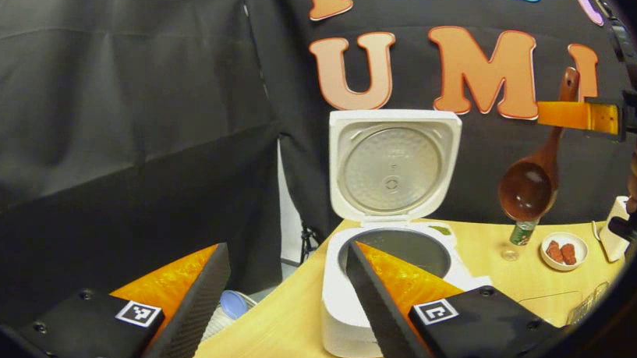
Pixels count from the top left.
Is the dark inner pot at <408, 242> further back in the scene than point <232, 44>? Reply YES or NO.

NO

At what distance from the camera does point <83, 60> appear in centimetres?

32.0cm

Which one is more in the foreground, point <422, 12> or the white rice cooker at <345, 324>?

the white rice cooker at <345, 324>

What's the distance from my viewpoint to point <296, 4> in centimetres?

79.7cm

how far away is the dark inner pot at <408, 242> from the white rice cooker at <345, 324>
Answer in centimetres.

29.7cm

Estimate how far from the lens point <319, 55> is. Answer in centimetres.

85.1cm

